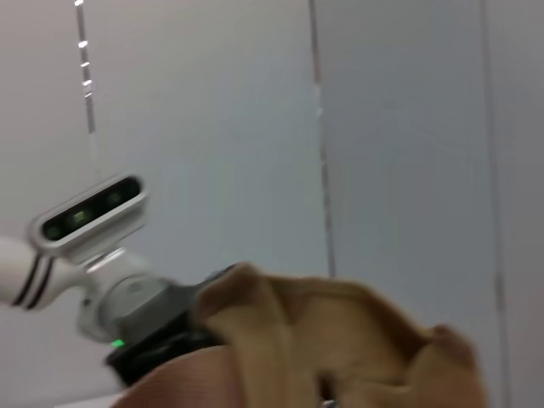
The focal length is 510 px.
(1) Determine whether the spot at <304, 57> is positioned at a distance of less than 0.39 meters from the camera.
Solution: No.
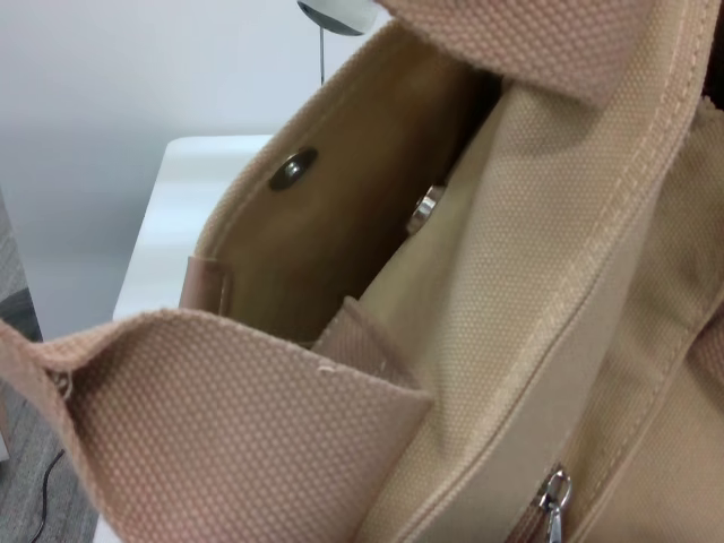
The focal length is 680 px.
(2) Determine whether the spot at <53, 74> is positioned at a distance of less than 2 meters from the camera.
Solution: Yes.
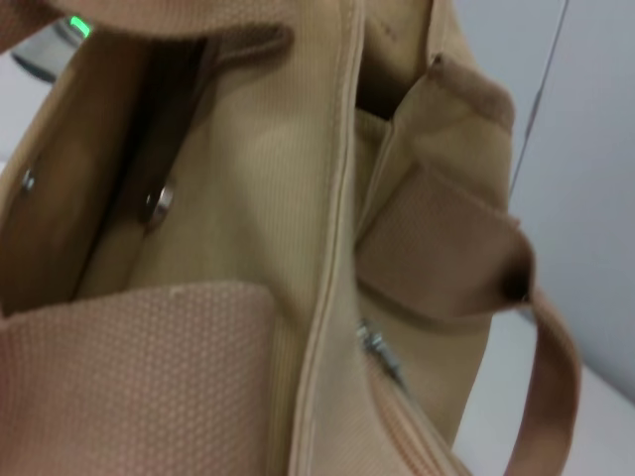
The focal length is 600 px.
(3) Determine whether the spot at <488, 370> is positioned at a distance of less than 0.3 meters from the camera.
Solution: No.
